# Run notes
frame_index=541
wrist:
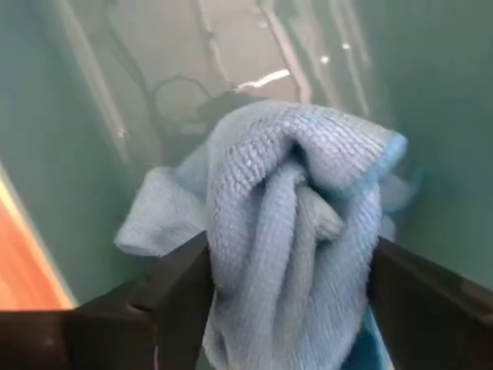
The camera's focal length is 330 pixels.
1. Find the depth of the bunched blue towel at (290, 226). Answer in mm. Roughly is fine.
87
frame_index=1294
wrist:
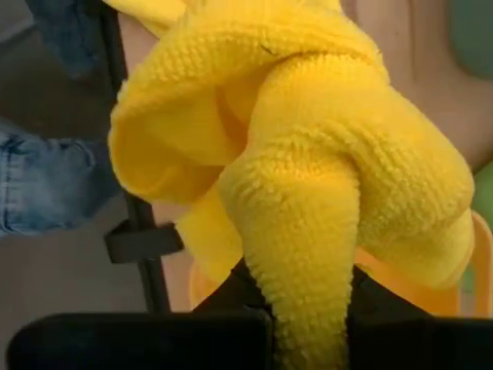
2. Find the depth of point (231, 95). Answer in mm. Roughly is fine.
98
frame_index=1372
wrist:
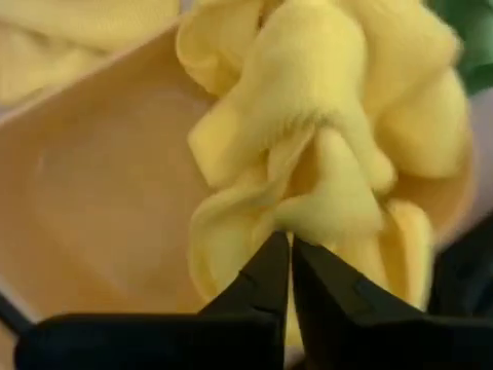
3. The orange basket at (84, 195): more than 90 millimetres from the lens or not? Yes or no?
Yes.
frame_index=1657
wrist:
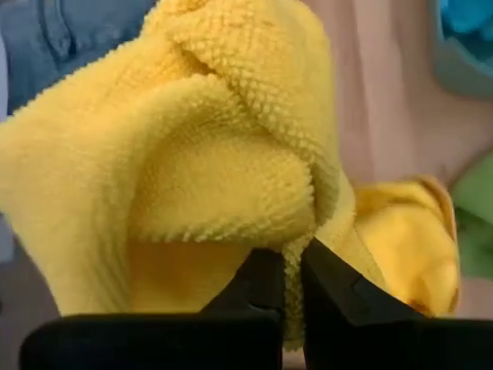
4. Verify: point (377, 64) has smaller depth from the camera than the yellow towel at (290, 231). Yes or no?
No.
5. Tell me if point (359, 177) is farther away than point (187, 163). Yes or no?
Yes.
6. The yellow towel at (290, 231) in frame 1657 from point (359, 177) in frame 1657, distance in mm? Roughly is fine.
321
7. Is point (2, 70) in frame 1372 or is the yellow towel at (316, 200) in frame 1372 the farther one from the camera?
point (2, 70) in frame 1372
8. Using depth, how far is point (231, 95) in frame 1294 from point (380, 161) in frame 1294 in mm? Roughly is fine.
47
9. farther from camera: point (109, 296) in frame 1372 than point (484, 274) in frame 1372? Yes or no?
No.
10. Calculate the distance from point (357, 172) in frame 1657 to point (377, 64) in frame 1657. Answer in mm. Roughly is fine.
126
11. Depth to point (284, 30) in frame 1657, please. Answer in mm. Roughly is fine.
88
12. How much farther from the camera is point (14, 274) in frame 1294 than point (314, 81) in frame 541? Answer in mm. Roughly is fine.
876
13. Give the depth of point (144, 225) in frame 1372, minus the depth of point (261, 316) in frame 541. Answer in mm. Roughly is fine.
107
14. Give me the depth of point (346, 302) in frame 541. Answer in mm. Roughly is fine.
92
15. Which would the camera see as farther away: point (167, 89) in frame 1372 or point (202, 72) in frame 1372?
point (167, 89) in frame 1372
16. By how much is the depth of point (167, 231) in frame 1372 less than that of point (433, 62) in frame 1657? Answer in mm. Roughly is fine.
158
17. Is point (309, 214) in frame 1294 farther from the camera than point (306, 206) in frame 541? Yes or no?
No.
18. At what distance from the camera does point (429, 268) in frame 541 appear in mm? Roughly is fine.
77
